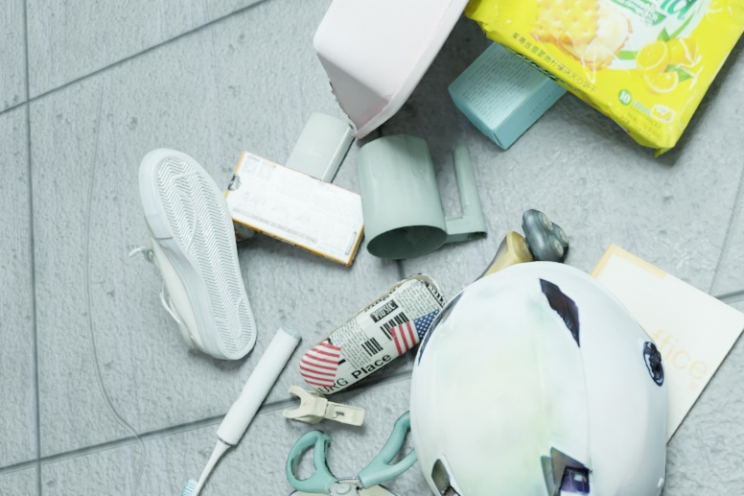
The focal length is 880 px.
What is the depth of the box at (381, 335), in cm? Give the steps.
Endpoints: (310, 386), (440, 289)
Actual size ≈ 16.3 cm
Size in pixels = √((440 − 310)² + (386 − 289)²) = 162 px
Distance = focal length × actual size ÷ size in pixels = 880 × 16.3 ÷ 162 = 88.5 cm
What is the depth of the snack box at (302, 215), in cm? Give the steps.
Endpoints: (229, 182), (362, 234)
Actual size ≈ 15.4 cm
Size in pixels = √((362 − 229)² + (234 − 182)²) = 143 px
Distance = focal length × actual size ÷ size in pixels = 880 × 15.4 ÷ 143 = 94.8 cm
